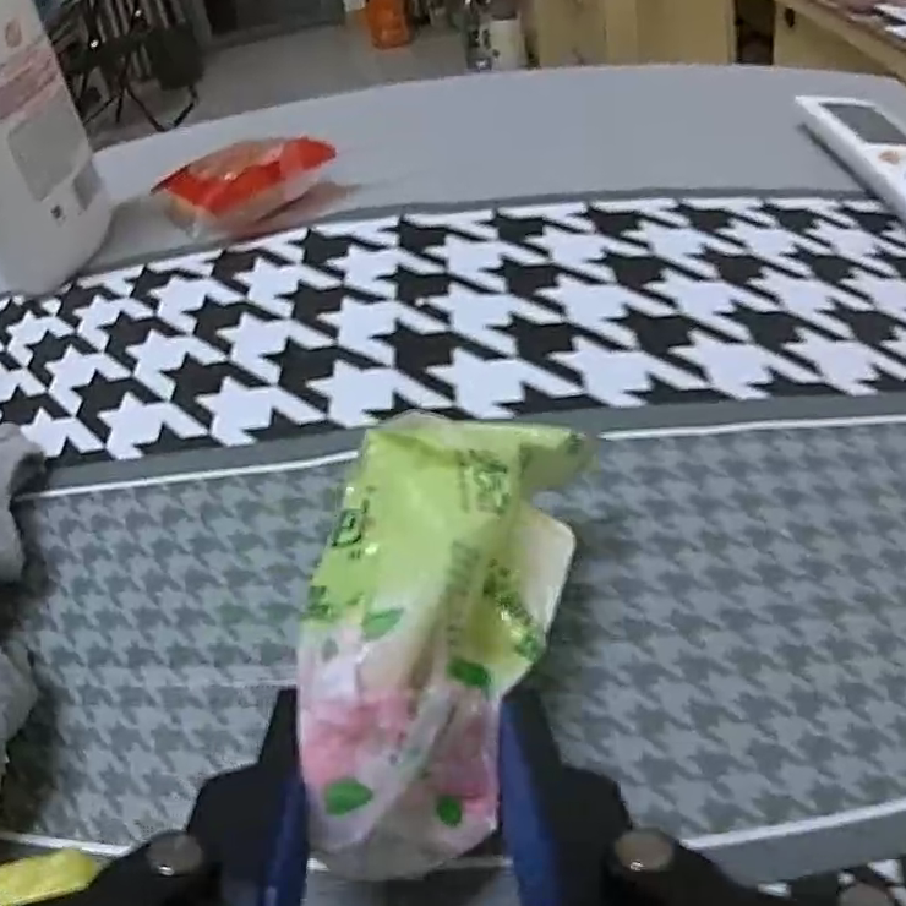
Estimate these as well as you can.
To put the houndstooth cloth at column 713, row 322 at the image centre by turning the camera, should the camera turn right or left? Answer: Right
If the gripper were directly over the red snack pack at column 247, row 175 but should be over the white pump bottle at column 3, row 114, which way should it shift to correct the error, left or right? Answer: Left
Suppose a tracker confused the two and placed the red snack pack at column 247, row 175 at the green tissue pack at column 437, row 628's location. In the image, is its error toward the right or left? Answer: Right
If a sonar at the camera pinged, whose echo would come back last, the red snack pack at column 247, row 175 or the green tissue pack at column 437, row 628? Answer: The red snack pack
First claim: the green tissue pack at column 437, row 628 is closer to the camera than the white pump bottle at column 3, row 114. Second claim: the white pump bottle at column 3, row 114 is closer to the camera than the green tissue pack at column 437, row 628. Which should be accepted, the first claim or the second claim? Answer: The first claim
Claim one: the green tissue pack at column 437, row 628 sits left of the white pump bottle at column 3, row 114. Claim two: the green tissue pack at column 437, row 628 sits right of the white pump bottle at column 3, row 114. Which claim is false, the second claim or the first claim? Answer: The first claim
